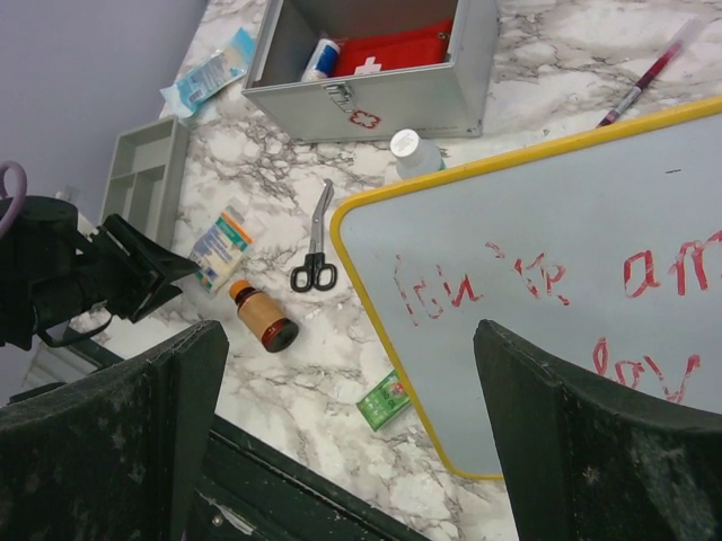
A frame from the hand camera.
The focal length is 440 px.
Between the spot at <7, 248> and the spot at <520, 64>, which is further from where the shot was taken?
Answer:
Looks like the spot at <520, 64>.
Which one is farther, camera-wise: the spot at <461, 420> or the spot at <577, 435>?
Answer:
The spot at <461, 420> is farther.
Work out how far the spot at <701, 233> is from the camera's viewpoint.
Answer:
I'd say 0.210 m.
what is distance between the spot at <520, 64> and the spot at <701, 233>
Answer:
0.357 m
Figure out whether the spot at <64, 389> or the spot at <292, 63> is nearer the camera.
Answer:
The spot at <64, 389> is nearer.
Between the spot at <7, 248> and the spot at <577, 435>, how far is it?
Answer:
Around 0.451 m.
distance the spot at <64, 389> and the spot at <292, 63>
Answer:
My estimate is 0.560 m.
